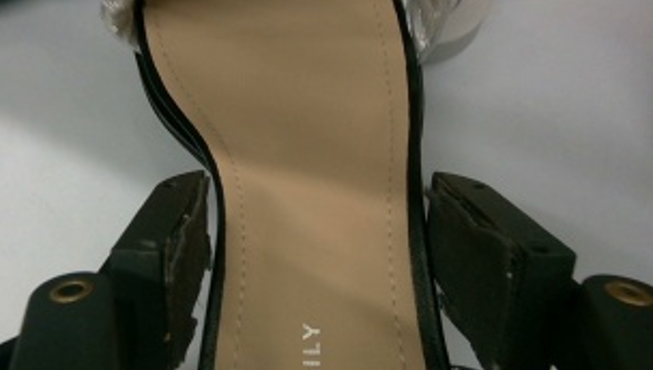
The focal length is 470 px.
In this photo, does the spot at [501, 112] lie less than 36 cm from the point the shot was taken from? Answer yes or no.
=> yes
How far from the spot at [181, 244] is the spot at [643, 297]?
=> 6.5 cm
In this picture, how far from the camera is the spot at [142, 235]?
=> 6.7 cm
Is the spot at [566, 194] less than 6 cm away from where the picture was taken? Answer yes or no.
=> no
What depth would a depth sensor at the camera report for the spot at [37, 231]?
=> 14.4 cm
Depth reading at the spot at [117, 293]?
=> 6.4 cm
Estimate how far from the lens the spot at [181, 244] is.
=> 7.1 cm
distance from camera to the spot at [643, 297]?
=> 6.7 cm
